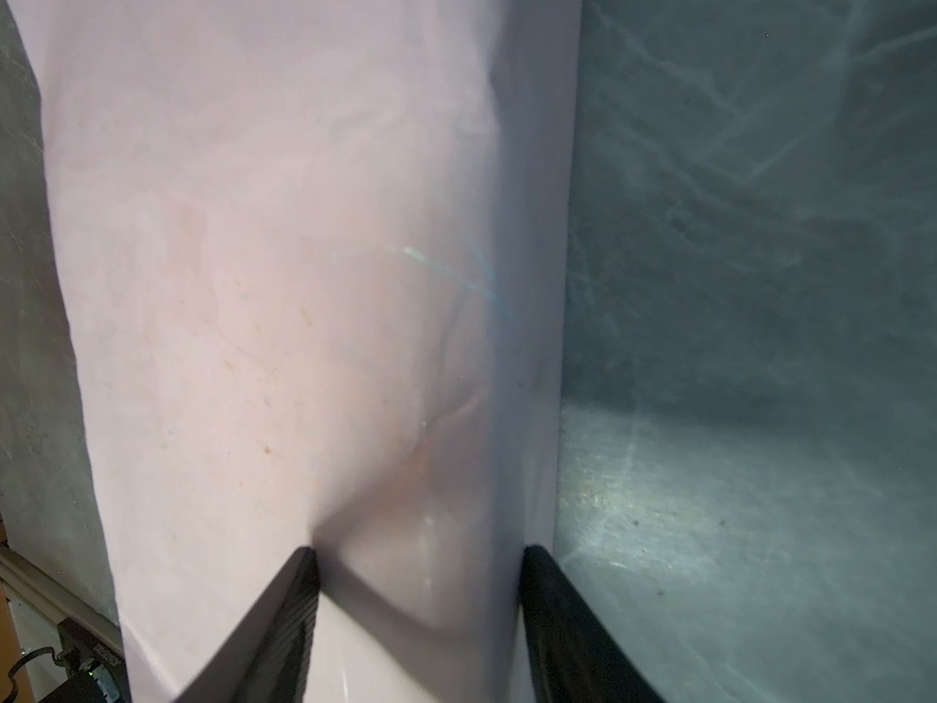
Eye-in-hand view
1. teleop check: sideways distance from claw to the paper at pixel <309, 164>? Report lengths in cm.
1.7 cm left
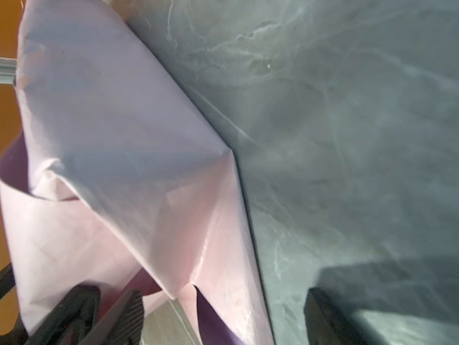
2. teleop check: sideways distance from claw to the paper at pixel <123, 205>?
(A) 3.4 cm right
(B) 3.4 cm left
B
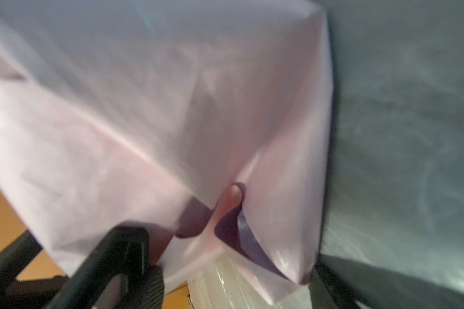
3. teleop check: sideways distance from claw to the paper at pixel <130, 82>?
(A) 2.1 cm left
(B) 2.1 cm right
A
